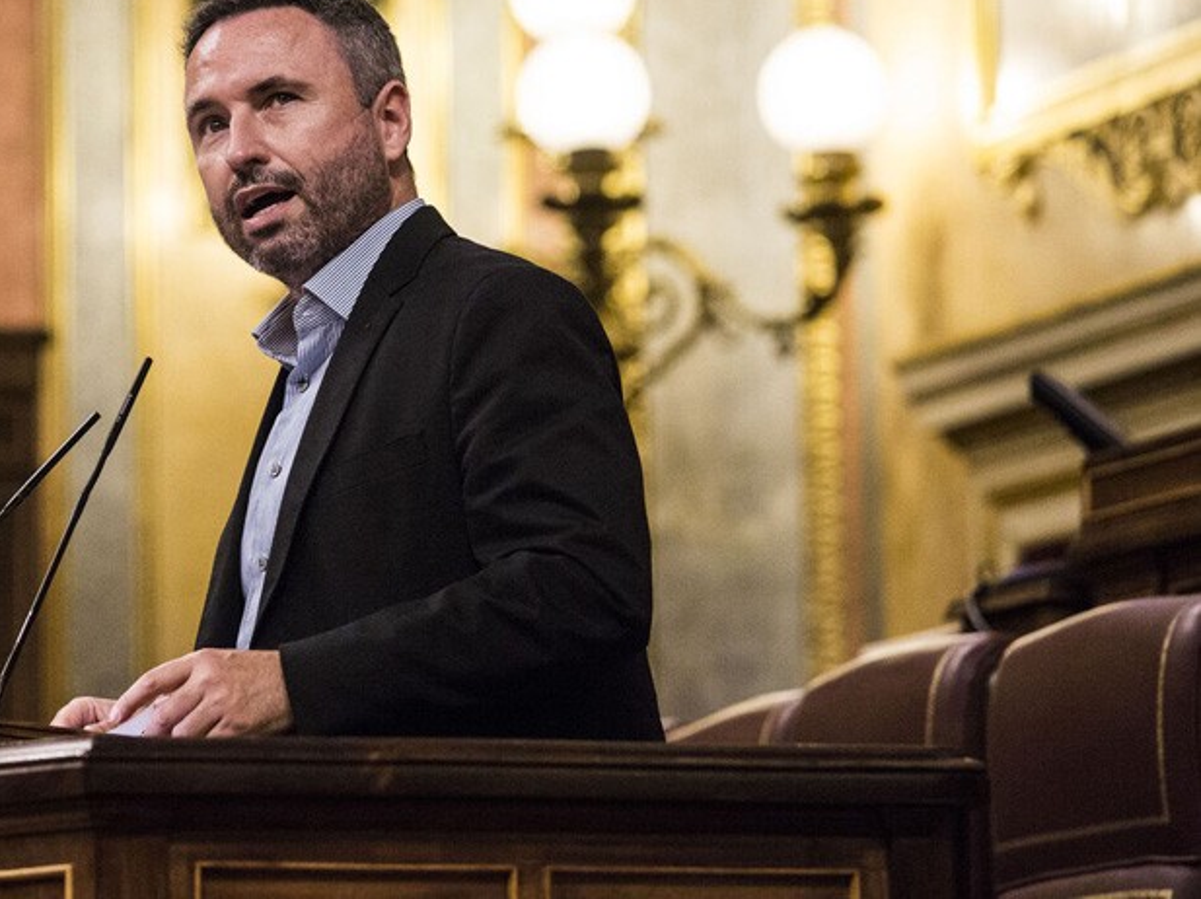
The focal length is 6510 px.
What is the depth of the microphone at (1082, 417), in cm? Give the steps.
Opposite edges: (1030, 372), (1114, 450)
Actual size across the view ≈ 14.0 cm
Size in pixels = √((1114 − 1030)² + (450 − 372)²) = 115 px
Distance from the camera = focal length × actual size ÷ size in pixels = 6510 × 14.0 ÷ 115 = 792.5 cm
